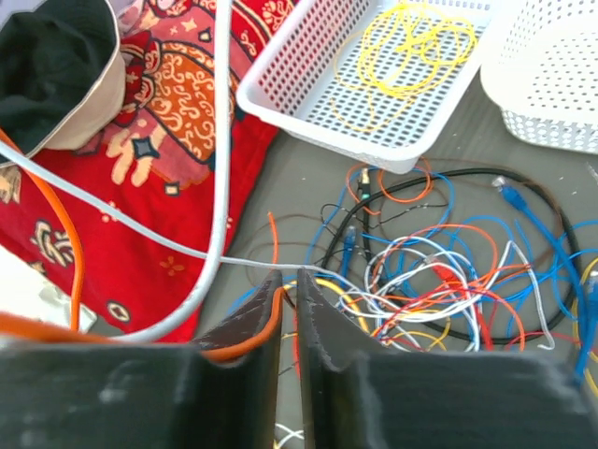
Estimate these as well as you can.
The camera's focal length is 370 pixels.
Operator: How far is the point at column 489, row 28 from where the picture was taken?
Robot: 393 millimetres
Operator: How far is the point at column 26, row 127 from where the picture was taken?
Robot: 413 millimetres
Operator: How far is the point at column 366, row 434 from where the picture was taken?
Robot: 29 millimetres
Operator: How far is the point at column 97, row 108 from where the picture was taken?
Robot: 406 millimetres
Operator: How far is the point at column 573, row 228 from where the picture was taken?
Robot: 383 millimetres
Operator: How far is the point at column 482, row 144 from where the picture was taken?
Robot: 452 millimetres
